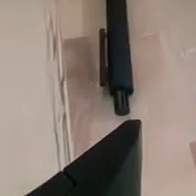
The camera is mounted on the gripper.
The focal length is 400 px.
[request] Which of the point at 90,6 and the point at 168,81 is at the greater distance from the camera?
[reply] point at 90,6
[request] Out of the point at 129,165 and the point at 177,110, which one is the farther away?
[reply] point at 177,110
[request] How much is the distance from the point at 125,36 to the point at 90,6 (centimetres)? Roughly is fine.
[reply] 3
[request] Need depth of the point at 125,36 from the camera. (Unit: centimetres) Roughly is fine.
[reply] 18
[request] What's the range from the camera to the point at 84,67 (centimetres)? Roughly is fine.
[reply] 18
[request] What distance is there between the point at 168,81 and the point at 129,165 (centimetres)? Roughly is fine.
[reply] 9
[request] 12 centimeters — is the point at 18,173 closer than that to the camera?
[reply] no
[request] Estimate the distance that separates the point at 18,173 and the point at 177,110. (Unit: centimetres) Roughly is fine.
[reply] 7
